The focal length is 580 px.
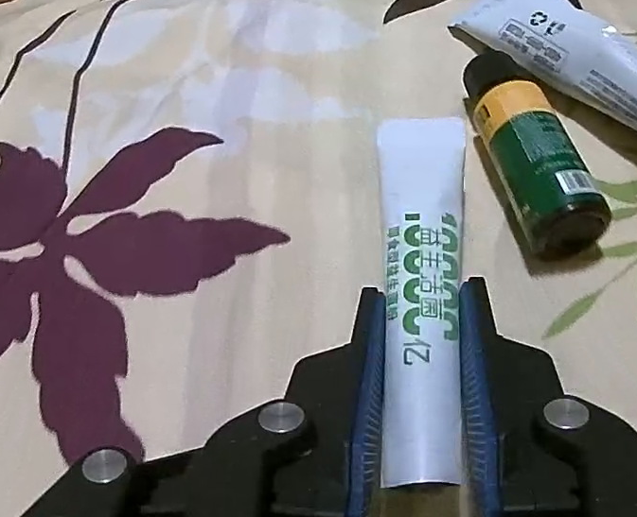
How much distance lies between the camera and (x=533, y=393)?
0.282 ft

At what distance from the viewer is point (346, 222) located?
163mm

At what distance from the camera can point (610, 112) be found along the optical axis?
6.32 inches

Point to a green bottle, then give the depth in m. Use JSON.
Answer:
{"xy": [537, 169], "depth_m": 0.141}

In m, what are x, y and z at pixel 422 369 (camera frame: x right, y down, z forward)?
(0.020, 0.022, 0.112)

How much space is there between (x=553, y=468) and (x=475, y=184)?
108mm

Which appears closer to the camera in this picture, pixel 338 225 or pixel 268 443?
pixel 268 443

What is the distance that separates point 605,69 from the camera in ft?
0.512

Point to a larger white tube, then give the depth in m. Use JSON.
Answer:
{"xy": [577, 60], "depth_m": 0.162}

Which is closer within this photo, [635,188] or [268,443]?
[268,443]

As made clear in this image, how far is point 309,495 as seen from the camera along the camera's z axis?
73mm

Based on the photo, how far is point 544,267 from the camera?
5.83 inches

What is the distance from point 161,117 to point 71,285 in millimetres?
68

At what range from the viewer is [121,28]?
22.4cm

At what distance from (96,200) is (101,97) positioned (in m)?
0.050

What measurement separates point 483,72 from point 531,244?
62mm

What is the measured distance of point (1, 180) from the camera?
7.35 inches

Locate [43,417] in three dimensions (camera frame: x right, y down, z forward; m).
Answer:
(-0.074, 0.044, 0.139)

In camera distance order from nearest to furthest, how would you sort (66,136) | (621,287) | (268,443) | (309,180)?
(268,443) → (621,287) → (309,180) → (66,136)

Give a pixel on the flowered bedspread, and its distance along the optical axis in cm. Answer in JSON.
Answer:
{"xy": [110, 57], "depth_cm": 21.4}
